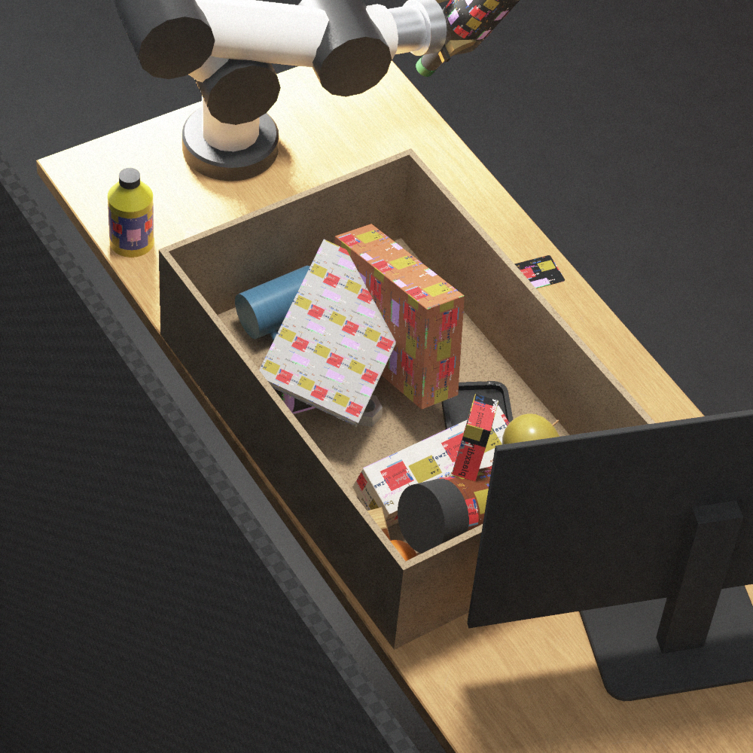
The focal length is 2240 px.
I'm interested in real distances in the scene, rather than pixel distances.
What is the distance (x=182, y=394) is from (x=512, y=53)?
3.955 ft

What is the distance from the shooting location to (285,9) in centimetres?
314.1

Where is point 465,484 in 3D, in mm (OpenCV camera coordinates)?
(110, 134, 2768)

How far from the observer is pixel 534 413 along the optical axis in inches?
119.58

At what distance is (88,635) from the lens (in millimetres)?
2864

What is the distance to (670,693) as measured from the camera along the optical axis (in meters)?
2.76

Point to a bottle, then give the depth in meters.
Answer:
(467,26), 3.275 meters

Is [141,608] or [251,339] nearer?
[141,608]

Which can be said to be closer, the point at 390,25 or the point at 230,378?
the point at 230,378

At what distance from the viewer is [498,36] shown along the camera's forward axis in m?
4.92

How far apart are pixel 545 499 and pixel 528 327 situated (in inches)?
20.48

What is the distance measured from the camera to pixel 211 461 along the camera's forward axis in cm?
219.6

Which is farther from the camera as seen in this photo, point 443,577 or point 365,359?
point 365,359

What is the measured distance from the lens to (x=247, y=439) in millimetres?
2950

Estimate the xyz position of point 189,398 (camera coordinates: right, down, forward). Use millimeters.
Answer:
(-351, 42, 4196)

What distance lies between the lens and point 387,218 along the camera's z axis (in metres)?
3.19

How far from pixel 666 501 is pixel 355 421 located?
0.49m

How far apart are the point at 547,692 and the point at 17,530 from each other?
2.480 feet
